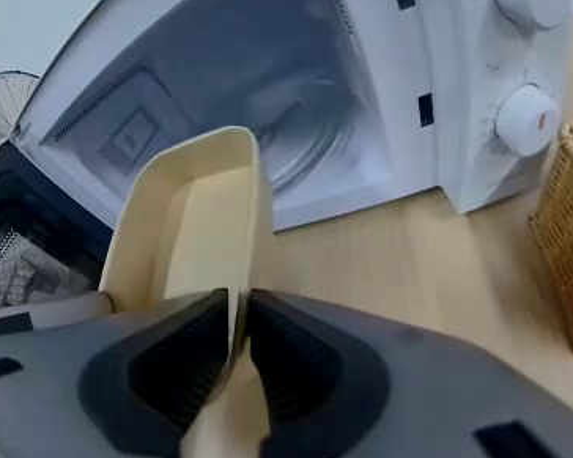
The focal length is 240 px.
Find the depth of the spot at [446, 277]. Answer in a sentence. I'd estimate 18.7cm.
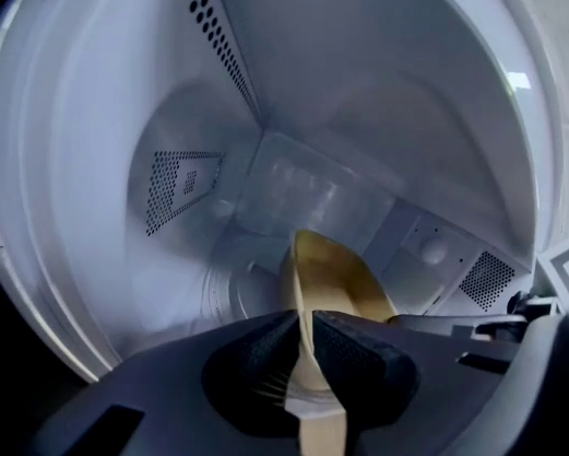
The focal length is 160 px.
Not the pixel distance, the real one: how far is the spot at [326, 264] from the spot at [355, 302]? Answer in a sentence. I'd say 6.1cm.
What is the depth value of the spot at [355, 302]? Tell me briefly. Approximately 17.4cm.
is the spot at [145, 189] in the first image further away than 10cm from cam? Yes.
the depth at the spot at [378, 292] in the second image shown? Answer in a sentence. It's 15.6cm away.
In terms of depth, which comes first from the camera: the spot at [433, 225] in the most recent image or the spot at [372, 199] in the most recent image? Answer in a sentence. The spot at [433, 225] in the most recent image is nearer the lens.
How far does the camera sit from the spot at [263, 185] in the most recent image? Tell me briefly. 27.5cm or so.
